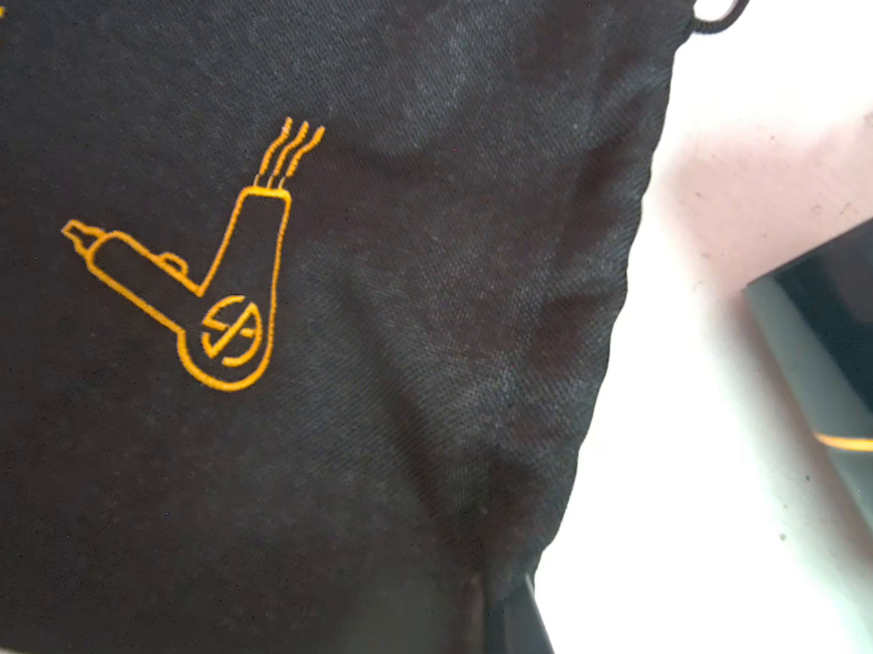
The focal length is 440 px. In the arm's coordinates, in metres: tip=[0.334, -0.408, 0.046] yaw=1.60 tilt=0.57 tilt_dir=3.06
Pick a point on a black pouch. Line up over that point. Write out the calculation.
Black pouch: pixel (252, 228)
Where the gripper would land: (488, 546)
Offset right in the picture ≈ -0.065 m
Offset up in the picture ≈ 0.084 m
Picture right, in the arm's axes = (cos(yaw), sin(yaw)) = (cos(1.60), sin(1.60)) = (-0.029, 1.000)
Picture up, in the arm's axes = (-sin(yaw), cos(yaw)) = (-1.000, -0.029)
Move = offset right · picture right + offset up · picture up = -0.065 · (-0.029, 1.000) + 0.084 · (-1.000, -0.029) = (-0.082, -0.067) m
Goal = tip + move = (0.334, -0.408) + (-0.082, -0.067) = (0.252, -0.475) m
Distance to move = √((-0.082)² + (-0.067)²) = 0.106 m
Lined up before the move (within 0.02 m)? 0.106 ≥ 0.02, so no
